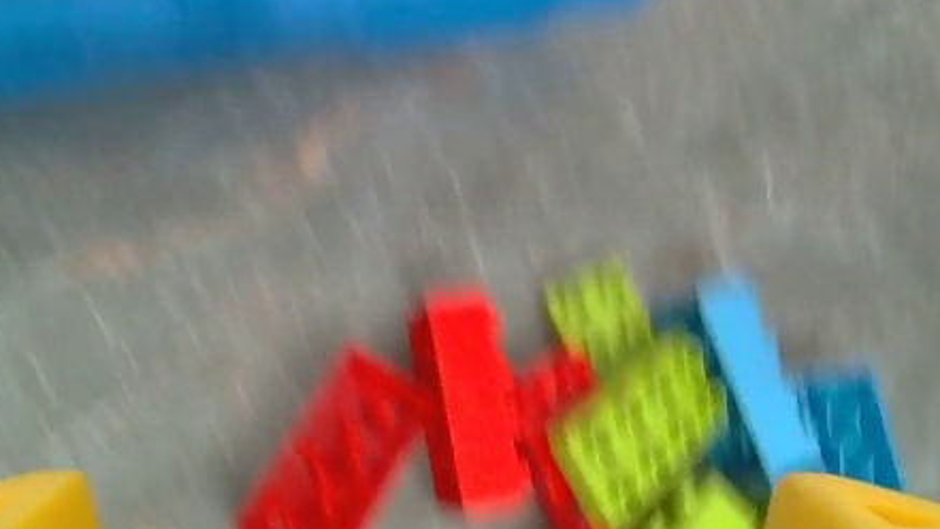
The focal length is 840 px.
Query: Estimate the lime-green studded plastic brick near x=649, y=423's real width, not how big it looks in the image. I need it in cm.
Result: 3.8 centimeters
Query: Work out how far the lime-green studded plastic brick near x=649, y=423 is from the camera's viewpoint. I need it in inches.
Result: 10.3 inches
